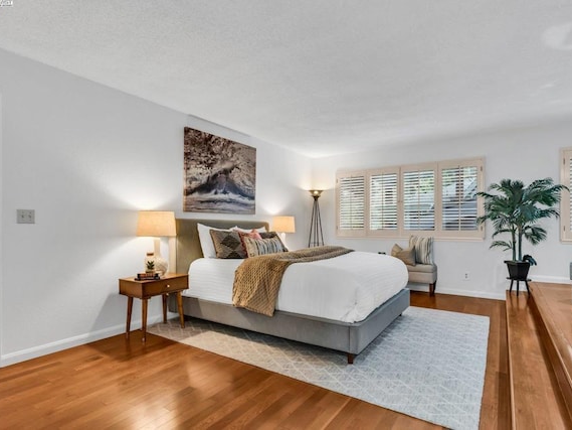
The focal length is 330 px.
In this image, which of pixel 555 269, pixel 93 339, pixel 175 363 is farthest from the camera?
pixel 555 269

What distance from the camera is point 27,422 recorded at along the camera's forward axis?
6.52 feet

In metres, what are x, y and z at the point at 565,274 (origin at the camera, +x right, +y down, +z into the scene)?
(3.93, 0.83, 4.51)

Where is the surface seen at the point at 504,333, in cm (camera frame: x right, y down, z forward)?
(229, 124, 339)

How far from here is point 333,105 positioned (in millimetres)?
3904

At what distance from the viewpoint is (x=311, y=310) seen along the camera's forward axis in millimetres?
2861

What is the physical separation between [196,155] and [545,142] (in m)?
4.96

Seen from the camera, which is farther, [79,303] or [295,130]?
[295,130]

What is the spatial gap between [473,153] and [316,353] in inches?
165

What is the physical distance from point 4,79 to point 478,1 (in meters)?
3.62

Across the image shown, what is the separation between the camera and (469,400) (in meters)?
2.11

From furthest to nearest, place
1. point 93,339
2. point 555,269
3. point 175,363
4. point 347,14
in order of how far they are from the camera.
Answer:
point 555,269 > point 93,339 > point 175,363 > point 347,14

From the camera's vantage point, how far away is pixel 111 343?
3.26 meters

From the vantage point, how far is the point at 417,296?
5179mm

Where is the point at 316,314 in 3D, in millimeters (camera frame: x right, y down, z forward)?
(262, 855, 2833)

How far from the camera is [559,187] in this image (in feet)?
14.1

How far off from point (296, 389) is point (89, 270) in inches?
92.5

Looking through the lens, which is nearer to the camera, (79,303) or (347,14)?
(347,14)

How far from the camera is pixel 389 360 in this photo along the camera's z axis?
2.77 meters

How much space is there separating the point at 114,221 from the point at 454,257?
493cm

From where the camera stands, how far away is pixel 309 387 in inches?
92.5

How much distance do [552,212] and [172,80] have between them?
5116 millimetres

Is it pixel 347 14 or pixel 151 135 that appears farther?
pixel 151 135
